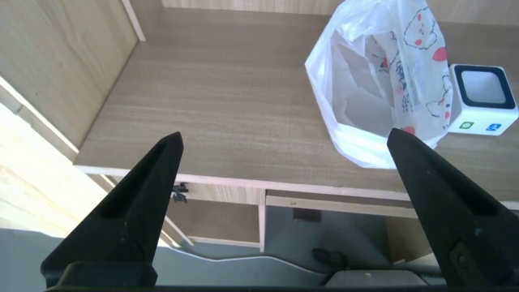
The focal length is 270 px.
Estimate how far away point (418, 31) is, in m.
0.453
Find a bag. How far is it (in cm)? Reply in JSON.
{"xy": [385, 81], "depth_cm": 51.9}
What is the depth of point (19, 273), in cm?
99.1
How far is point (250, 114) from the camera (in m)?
0.481
